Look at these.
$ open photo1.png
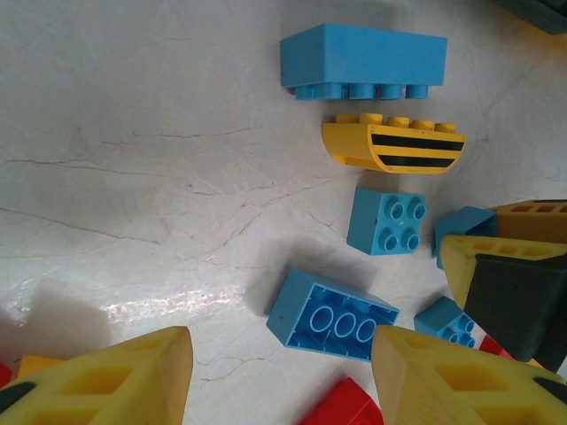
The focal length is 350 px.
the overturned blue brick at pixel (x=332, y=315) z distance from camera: 163 millimeters
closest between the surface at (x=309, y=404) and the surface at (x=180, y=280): the surface at (x=180, y=280)
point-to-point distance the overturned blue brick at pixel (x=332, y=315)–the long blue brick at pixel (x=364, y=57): 111 millimeters
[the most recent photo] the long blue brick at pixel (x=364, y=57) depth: 127 millimeters
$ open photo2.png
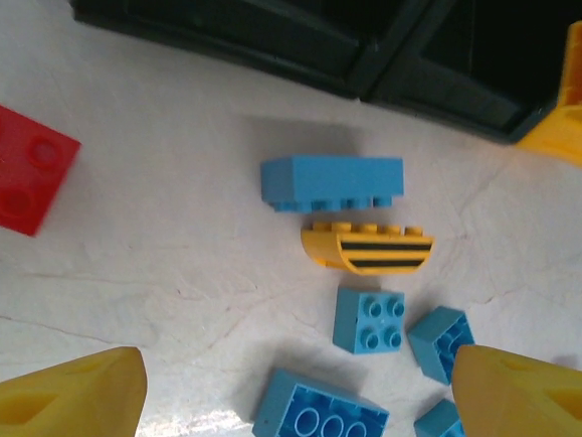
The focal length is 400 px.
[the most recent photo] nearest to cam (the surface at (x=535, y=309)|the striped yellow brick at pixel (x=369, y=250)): the striped yellow brick at pixel (x=369, y=250)
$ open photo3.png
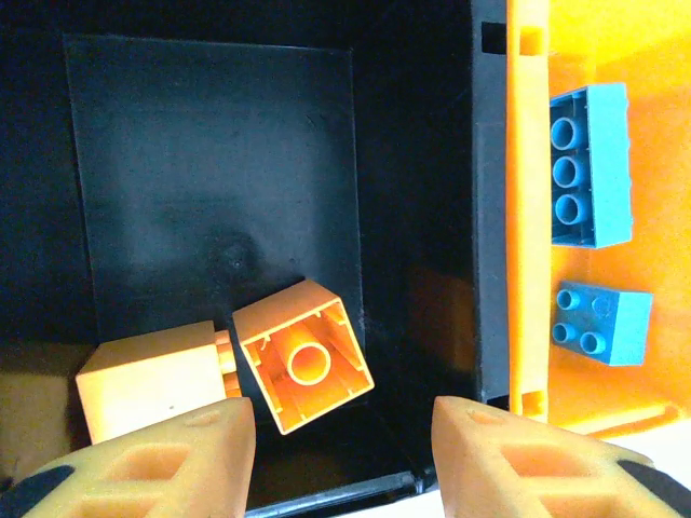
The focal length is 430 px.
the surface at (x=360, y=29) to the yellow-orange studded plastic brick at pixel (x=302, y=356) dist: 113 millimeters
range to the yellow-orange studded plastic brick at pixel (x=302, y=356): 133 millimeters
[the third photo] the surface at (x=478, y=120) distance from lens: 97 millimeters
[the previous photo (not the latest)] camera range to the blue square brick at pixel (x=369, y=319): 202 millimeters
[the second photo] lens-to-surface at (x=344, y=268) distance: 187 millimeters
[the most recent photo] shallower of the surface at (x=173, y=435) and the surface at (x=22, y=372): the surface at (x=173, y=435)
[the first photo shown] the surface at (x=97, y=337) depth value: 135 millimeters
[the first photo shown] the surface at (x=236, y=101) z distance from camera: 140 millimeters
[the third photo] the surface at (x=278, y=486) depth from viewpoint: 135 millimeters
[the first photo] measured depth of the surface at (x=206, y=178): 142 millimeters
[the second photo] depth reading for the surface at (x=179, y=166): 173 millimeters
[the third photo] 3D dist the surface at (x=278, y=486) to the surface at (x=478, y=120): 122 millimeters
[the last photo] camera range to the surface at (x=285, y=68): 156 millimeters
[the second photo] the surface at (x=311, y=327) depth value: 207 millimeters
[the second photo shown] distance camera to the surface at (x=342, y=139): 215 millimeters
